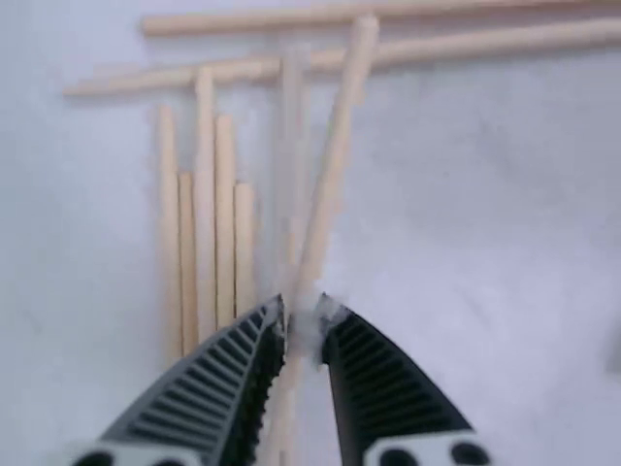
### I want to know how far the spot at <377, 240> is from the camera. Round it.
13 centimetres

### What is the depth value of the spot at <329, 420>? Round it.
15 centimetres

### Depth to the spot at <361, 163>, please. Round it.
12 centimetres

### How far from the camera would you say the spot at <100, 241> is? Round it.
14 centimetres

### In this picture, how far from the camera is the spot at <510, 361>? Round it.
14 centimetres

